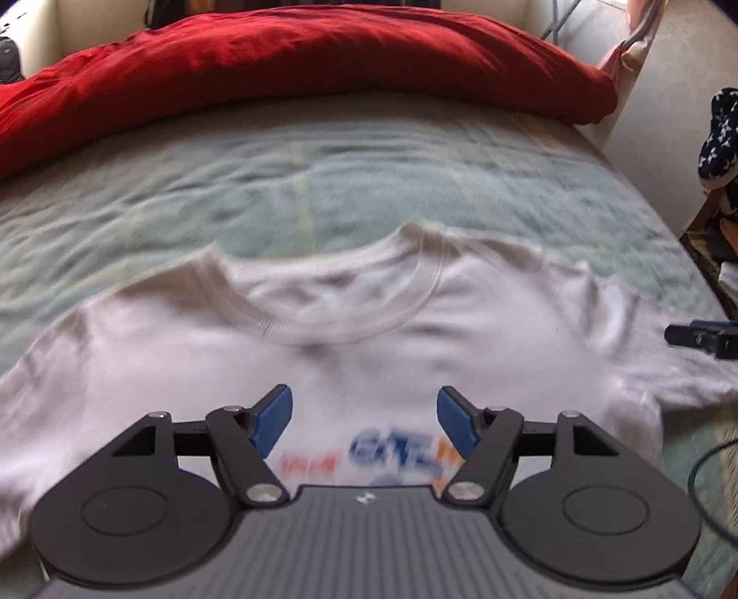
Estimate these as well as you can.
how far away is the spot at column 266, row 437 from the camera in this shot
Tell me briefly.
The spot at column 266, row 437 sits 10.3 cm from the camera.
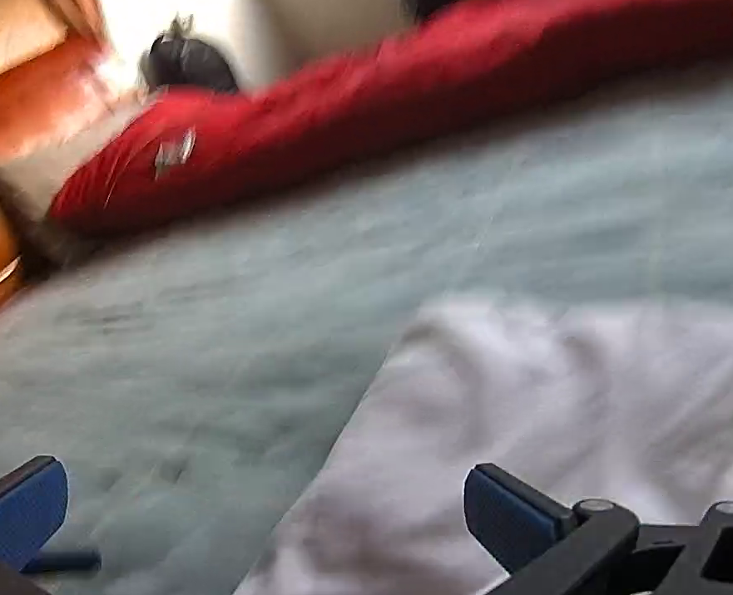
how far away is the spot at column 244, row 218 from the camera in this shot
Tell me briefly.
The spot at column 244, row 218 sits 96.7 cm from the camera.
